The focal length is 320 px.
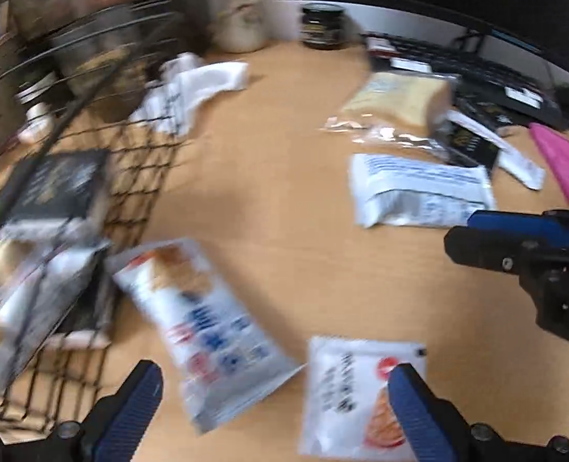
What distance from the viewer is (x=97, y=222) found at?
127 mm

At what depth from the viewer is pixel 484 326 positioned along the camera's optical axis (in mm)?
159

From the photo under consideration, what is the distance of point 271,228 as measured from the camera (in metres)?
0.203

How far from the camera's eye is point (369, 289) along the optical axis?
17.7 centimetres

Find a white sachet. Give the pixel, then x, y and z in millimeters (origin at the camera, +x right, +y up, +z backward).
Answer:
[355,395], at (35, -79, -137)

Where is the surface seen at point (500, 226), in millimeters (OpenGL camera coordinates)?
(109, 6, -135)

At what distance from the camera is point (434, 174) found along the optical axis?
20.3 cm

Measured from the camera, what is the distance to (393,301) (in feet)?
0.562

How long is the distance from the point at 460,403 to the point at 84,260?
0.674 feet

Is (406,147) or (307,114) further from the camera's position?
(307,114)

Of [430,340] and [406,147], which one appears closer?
[430,340]

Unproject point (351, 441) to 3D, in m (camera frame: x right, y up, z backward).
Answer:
(0.033, -0.097, -0.123)

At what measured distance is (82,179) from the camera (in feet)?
0.410

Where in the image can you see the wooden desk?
(256,235)

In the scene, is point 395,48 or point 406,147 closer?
point 406,147

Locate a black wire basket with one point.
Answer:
(17, 255)

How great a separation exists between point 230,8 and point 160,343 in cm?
41.4

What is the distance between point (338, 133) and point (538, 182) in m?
0.198

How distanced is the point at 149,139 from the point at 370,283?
0.750ft

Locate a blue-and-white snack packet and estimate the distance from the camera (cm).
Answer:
[204,323], 13.6 cm

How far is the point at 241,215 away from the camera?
0.211 meters
